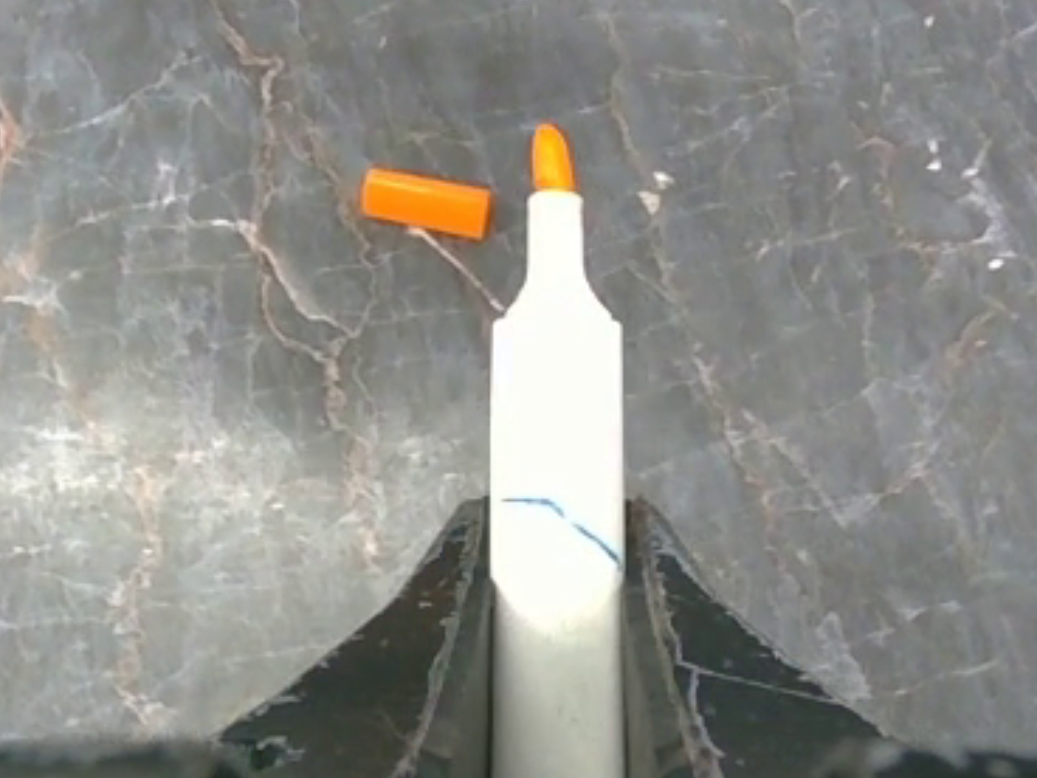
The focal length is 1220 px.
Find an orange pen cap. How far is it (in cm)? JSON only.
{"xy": [401, 198], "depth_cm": 29.6}
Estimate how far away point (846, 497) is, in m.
0.288
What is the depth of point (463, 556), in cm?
11.9
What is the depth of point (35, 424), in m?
0.273
